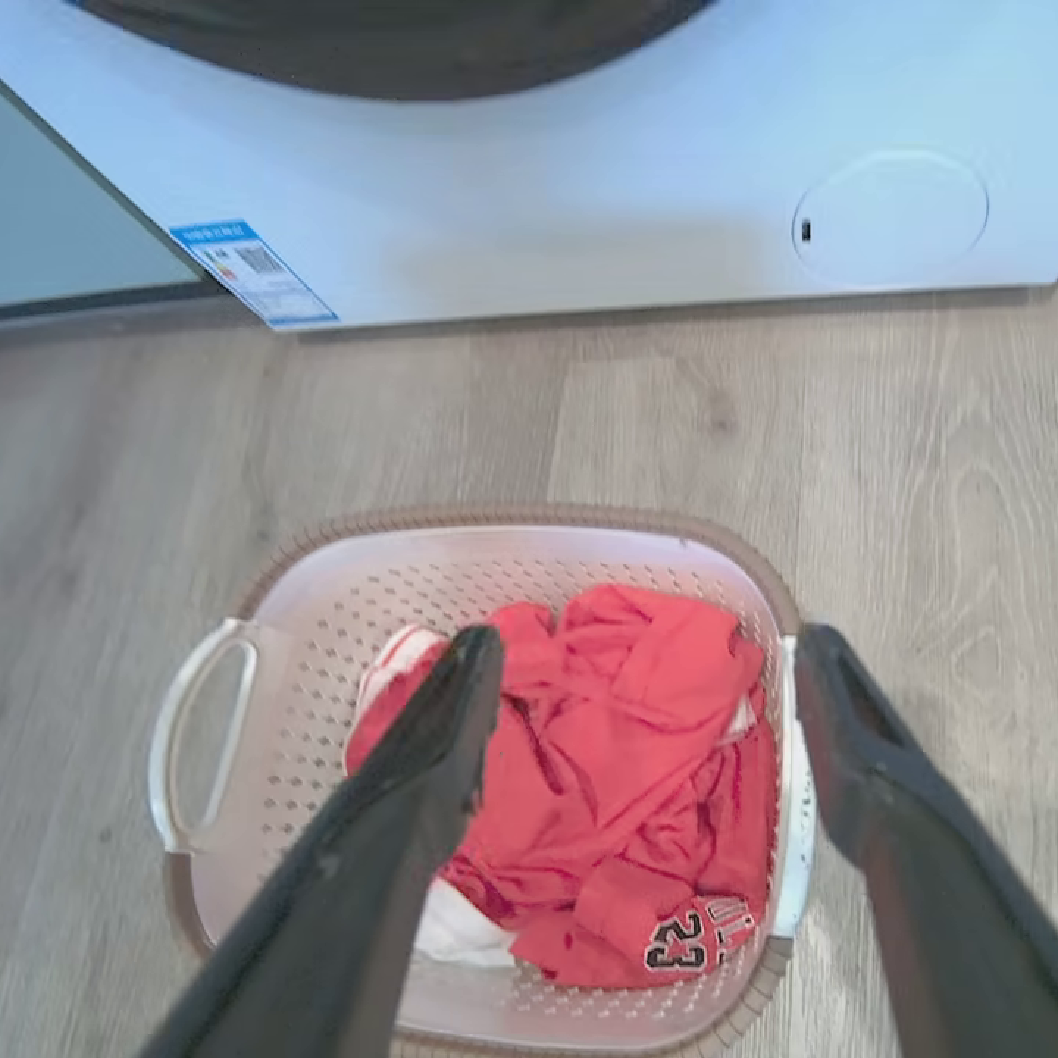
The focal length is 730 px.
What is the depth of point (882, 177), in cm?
39.8
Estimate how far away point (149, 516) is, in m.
0.625
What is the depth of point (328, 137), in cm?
40.7
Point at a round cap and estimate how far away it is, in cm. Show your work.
Location: (892, 218)
Edge pixels: (797, 216), (988, 216)
Apparent size = 988 − 797 = 191 px
Physical size ≈ 11.0 cm
Distance from the camera = focal length × physical size / apparent size = 730 × 11.0 / 191 = 42.0 cm
